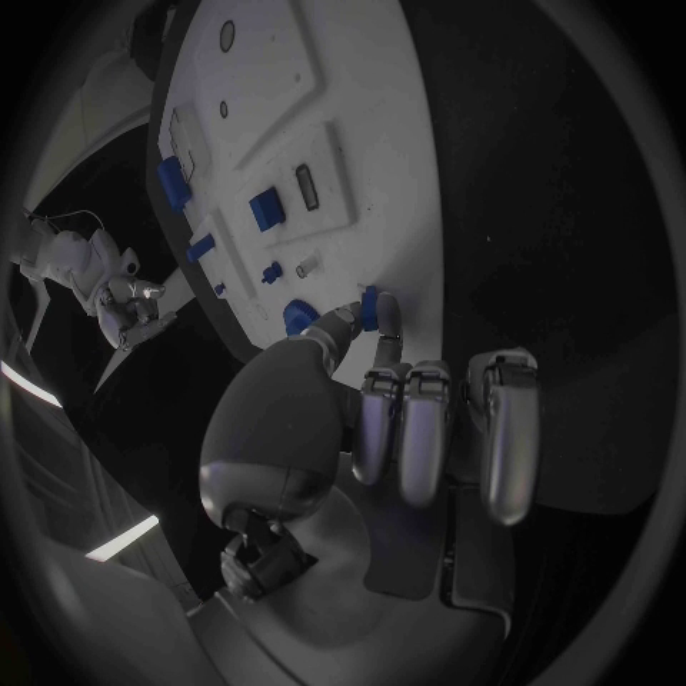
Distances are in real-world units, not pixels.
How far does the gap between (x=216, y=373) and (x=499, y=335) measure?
1.988 metres

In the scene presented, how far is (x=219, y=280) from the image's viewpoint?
0.274 metres

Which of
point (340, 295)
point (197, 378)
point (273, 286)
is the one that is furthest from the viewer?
point (197, 378)

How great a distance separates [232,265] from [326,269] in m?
0.150

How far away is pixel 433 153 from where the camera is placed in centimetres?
6.9

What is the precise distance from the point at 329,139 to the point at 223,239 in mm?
184

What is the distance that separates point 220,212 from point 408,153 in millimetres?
220

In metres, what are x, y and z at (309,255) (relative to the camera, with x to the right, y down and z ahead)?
(-0.032, -0.060, 0.155)

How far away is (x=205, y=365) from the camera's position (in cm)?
149.2

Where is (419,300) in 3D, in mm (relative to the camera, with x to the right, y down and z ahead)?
(48, -24, 123)

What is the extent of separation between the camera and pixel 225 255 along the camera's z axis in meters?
0.214

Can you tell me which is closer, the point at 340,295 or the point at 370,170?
the point at 370,170

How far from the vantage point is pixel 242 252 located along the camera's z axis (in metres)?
0.211

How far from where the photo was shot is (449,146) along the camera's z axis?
67 mm

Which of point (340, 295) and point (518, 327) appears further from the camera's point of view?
point (340, 295)

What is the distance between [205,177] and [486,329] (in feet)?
1.012

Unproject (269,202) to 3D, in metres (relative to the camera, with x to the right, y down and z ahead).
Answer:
(-0.056, -0.082, 0.119)

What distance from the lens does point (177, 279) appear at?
1.170 m

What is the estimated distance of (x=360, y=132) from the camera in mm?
79

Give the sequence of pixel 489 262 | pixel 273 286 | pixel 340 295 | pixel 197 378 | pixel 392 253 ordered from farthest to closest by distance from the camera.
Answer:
pixel 197 378 > pixel 273 286 > pixel 340 295 > pixel 392 253 > pixel 489 262

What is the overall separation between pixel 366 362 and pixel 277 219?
0.433 ft

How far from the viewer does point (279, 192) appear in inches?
4.72

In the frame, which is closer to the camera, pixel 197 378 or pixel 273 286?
pixel 273 286
